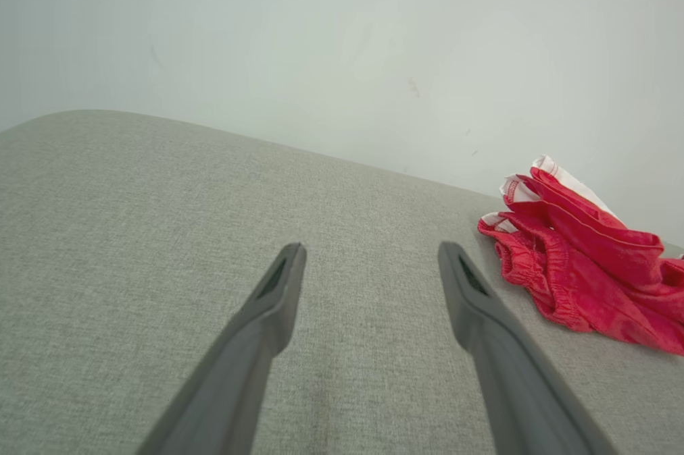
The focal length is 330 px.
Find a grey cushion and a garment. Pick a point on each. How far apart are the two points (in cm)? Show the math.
Grey cushion: pixel (101, 239), depth ~ 20.5 cm
Garment: pixel (593, 266), depth ~ 25.4 cm
Difference across the image ~ 34.8 cm
Depth difference = 25.4 - 20.5 = 4.9 cm
Total distance = sqrt(difference across the image**2 + depth difference**2) = sqrt(34.8**2 + 4.9**2) = 35.1 cm
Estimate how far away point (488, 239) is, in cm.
33.1
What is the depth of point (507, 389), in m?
0.062
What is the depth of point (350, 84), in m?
0.566
